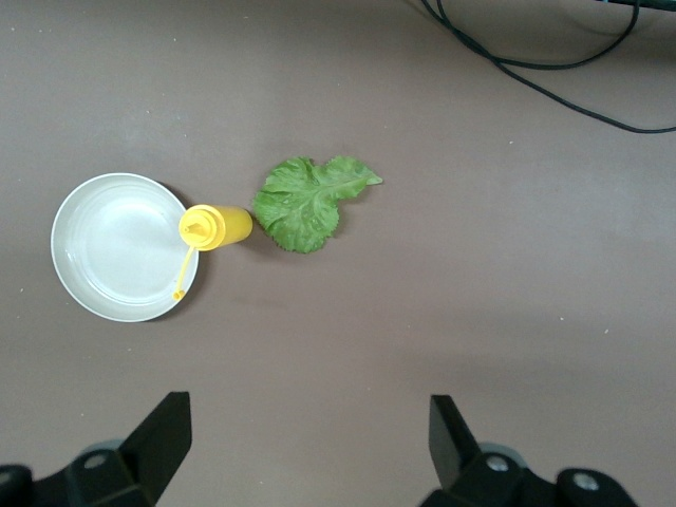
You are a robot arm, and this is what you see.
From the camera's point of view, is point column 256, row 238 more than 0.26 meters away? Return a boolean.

True

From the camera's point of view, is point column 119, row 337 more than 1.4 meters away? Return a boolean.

False

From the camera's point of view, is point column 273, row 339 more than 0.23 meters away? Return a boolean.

True

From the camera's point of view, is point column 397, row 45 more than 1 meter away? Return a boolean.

False

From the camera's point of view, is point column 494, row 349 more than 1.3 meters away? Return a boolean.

False

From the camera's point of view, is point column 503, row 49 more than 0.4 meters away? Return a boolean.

True

